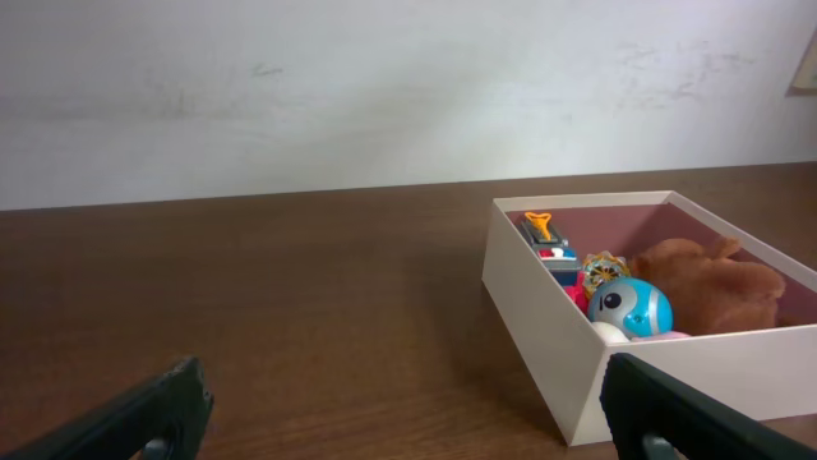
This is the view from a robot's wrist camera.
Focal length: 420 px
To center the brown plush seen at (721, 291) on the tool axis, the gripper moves 226 millimeters to the right and 99 millimeters down.
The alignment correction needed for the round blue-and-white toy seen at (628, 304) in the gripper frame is 157 millimeters to the right and 106 millimeters down.
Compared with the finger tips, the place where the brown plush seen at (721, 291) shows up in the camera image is higher.
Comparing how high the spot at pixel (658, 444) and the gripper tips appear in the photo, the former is lower.
